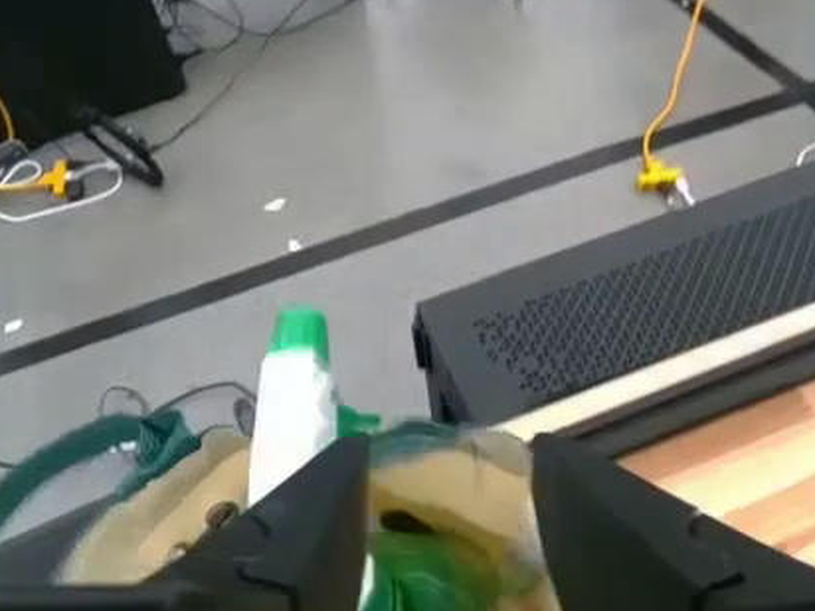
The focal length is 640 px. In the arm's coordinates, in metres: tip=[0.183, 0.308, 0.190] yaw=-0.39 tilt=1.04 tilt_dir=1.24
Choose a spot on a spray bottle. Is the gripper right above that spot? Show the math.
Spray bottle: at (293, 398)
Spot straight below the gripper: (468, 607)
Error right in the image ≈ -0.039 m
Error up in the image ≈ 0.036 m
Image right, in the arm's axes = (cos(yaw), sin(yaw)) = (cos(-0.39), sin(-0.39)) = (0.925, -0.380)
Image up, in the arm's axes = (-sin(yaw), cos(yaw)) = (0.380, 0.925)
Move = error right * image right + error up * image up = -0.039 * (0.925, -0.380) + 0.036 * (0.380, 0.925) = (-0.022, 0.048) m
New position = tip + move = (0.183, 0.308) + (-0.022, 0.048) = (0.161, 0.356) m
Distance to move = sqrt((-0.022)^2 + 0.048^2) = 0.053 m
Lined up (within 0.02 m)? 0.053 >= 0.02, so no
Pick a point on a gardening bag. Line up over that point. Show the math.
Gardening bag: at (186, 519)
Spot straight below the gripper: (468, 607)
Error right in the image ≈ -0.071 m
Error up in the image ≈ 0.018 m
Image right, in the arm's axes = (cos(yaw), sin(yaw)) = (cos(-0.39), sin(-0.39)) = (0.925, -0.380)
Image up, in the arm's axes = (-sin(yaw), cos(yaw)) = (0.380, 0.925)
Move = error right * image right + error up * image up = -0.071 * (0.925, -0.380) + 0.018 * (0.380, 0.925) = (-0.059, 0.044) m
New position = tip + move = (0.183, 0.308) + (-0.059, 0.044) = (0.124, 0.352) m
Distance to move = sqrt((-0.059)^2 + 0.044^2) = 0.074 m
Lined up before moving (within 0.02 m)? 0.074 >= 0.02, so no
